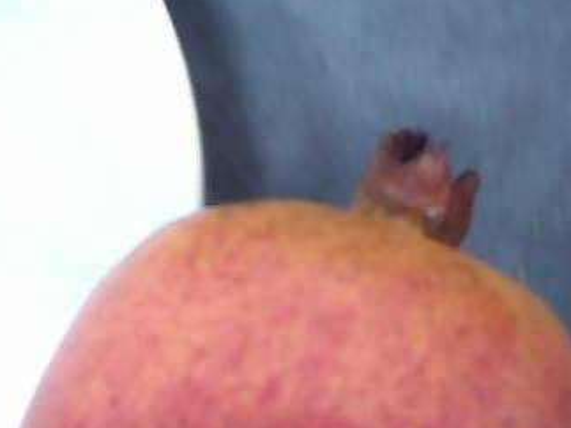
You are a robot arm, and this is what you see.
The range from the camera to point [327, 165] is 18.6 cm.
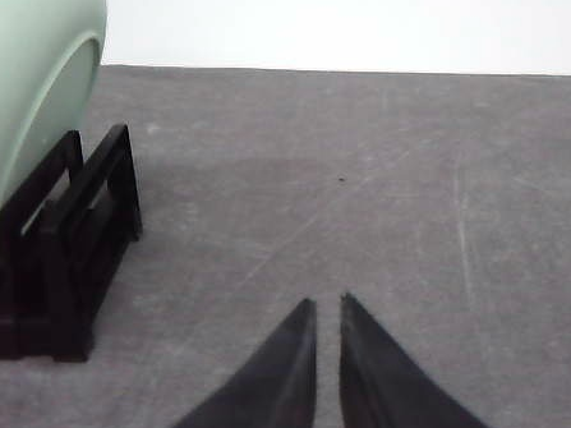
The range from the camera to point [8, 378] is 29.1 cm.
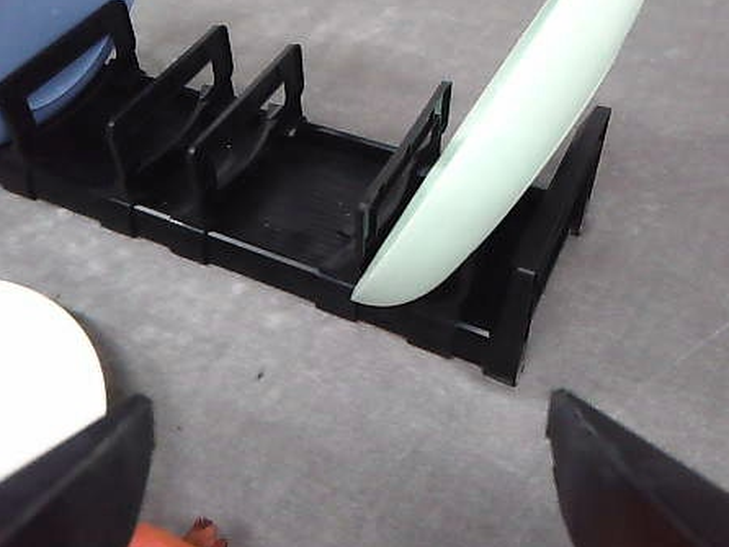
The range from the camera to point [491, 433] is 33.0 cm.
